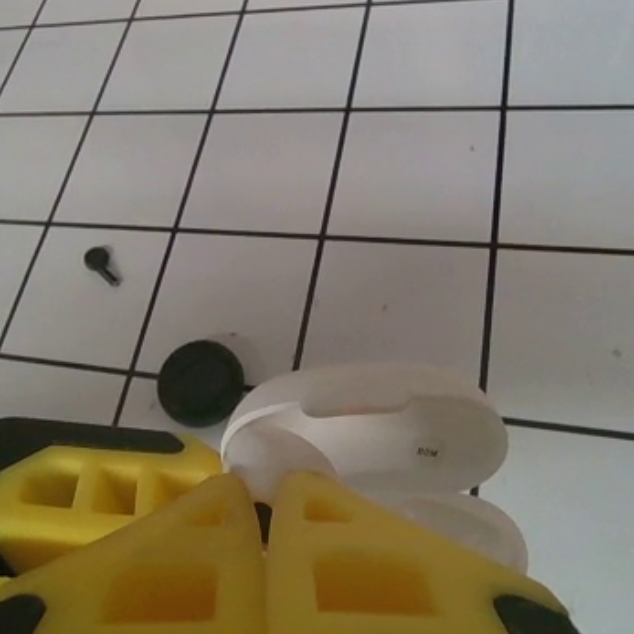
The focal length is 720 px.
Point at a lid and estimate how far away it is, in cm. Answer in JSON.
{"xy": [200, 379], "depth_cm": 39.5}
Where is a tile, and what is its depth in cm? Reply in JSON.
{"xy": [589, 178], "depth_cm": 41.0}
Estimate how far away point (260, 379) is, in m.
0.40
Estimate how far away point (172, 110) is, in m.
0.53
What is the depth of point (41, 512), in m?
0.12
